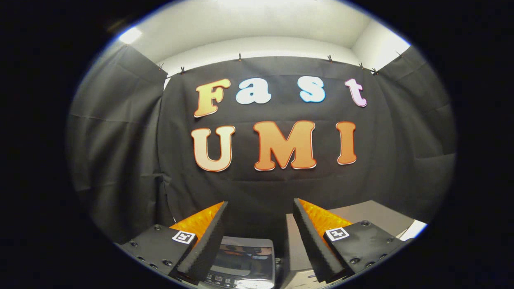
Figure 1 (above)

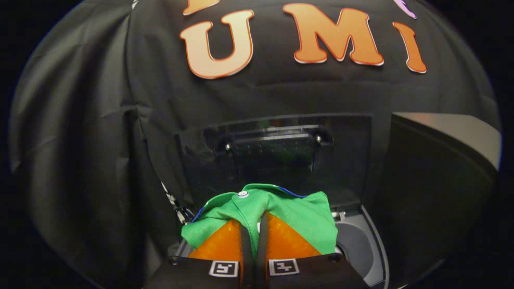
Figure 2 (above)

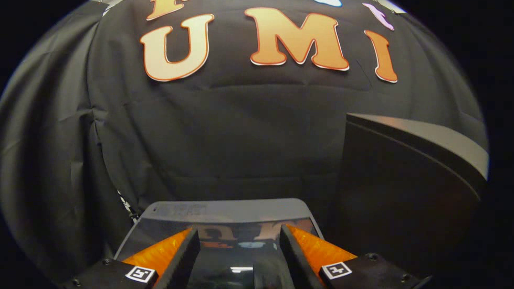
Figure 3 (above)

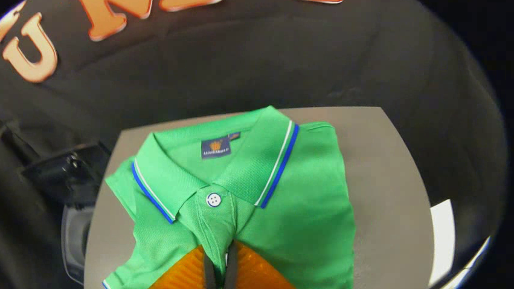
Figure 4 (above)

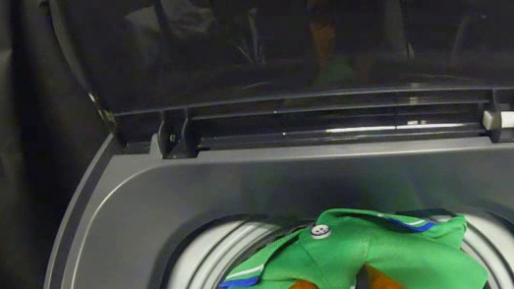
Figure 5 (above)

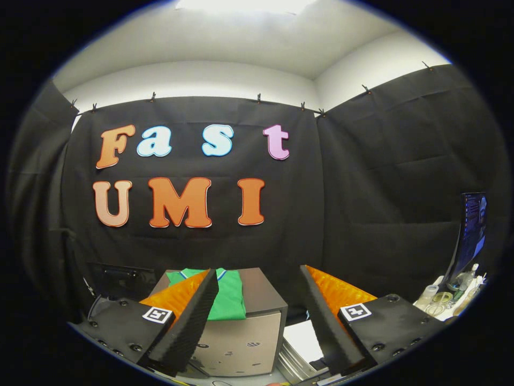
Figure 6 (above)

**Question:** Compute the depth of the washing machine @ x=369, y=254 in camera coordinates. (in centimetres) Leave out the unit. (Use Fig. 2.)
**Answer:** 18.5

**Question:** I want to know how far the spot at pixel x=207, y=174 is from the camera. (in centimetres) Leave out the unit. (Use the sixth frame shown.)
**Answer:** 105.4

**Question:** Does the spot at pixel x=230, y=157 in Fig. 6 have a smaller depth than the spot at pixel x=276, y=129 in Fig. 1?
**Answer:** No

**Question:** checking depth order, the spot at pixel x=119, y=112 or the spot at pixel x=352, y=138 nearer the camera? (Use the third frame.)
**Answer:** spot at pixel x=352, y=138

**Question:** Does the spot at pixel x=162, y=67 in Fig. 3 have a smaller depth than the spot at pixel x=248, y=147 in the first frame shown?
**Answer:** Yes

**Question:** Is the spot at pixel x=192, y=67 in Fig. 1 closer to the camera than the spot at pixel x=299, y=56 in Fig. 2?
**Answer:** No

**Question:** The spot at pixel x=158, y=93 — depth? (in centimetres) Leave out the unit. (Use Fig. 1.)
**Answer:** 89.5

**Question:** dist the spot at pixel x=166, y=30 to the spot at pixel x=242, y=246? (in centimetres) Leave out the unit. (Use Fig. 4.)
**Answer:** 56.0

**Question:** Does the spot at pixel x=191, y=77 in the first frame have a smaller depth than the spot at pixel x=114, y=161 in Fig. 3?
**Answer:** No

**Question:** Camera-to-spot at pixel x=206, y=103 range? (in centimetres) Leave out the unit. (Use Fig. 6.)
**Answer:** 116.2

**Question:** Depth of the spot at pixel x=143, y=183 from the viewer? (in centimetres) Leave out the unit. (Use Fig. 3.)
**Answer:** 67.3

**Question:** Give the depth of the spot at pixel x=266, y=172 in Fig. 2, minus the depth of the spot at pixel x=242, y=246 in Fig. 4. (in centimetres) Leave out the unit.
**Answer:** 16.6

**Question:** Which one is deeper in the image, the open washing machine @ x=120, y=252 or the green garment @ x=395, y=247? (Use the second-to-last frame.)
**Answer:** open washing machine

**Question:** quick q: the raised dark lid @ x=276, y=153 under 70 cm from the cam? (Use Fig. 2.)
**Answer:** Yes

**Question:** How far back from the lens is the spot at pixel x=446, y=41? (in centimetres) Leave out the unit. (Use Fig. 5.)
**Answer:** 15.0

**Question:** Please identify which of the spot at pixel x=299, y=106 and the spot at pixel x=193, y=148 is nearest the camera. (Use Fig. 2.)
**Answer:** spot at pixel x=193, y=148

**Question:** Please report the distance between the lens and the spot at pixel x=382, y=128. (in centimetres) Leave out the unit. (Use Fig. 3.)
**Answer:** 17.0

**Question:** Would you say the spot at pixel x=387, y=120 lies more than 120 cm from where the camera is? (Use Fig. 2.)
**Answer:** No

